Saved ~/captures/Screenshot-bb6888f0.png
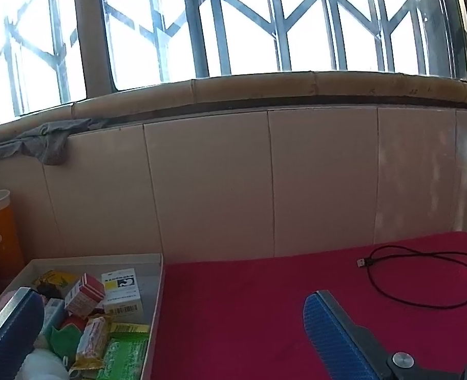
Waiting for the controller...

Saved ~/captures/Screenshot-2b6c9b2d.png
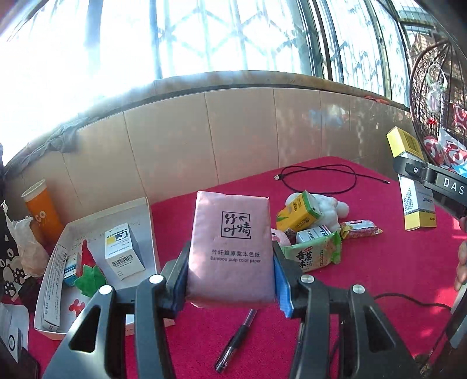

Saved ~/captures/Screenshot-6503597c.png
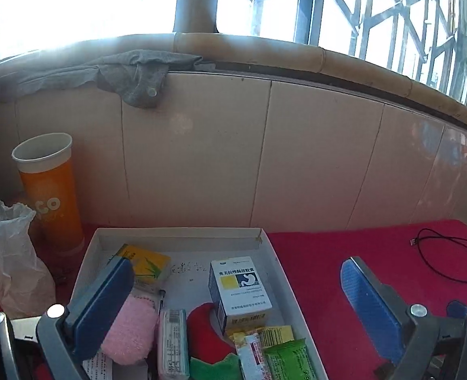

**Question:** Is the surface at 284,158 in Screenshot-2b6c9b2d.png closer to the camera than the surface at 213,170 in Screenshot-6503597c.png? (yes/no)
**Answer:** No

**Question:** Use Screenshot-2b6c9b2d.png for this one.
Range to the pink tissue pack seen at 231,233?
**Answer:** 0.103 m

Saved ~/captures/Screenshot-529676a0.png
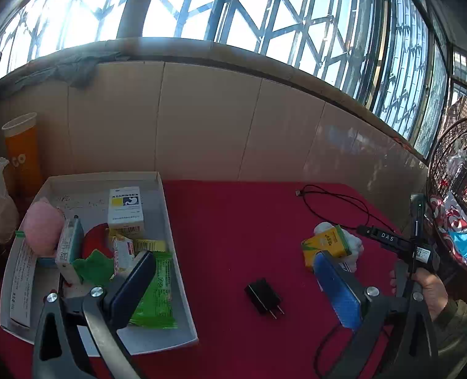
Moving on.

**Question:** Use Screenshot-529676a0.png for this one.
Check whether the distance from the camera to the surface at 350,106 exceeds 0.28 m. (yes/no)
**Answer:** Yes

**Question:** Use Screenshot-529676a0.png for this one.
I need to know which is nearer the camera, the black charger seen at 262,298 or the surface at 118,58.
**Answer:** The black charger seen at 262,298

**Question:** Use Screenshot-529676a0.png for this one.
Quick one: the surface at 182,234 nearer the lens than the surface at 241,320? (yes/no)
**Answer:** No

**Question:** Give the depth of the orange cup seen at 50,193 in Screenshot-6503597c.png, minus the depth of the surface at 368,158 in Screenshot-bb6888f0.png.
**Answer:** -0.269 m

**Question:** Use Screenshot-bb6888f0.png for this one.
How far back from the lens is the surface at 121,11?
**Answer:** 0.605 m

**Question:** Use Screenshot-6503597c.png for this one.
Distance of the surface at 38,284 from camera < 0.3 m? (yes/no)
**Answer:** Yes

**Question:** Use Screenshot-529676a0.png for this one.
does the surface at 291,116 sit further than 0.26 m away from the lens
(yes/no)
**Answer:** Yes

